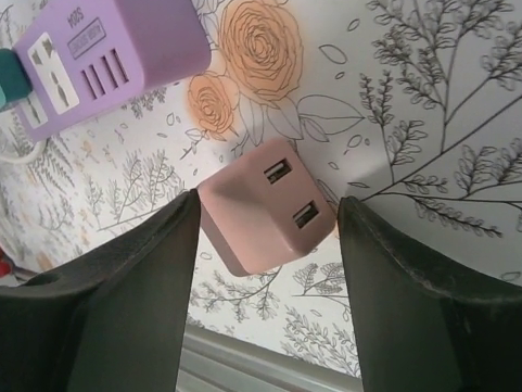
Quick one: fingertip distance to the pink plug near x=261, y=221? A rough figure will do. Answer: The Euclidean distance from the gripper fingertips to the pink plug near x=261, y=221 is 8 millimeters.
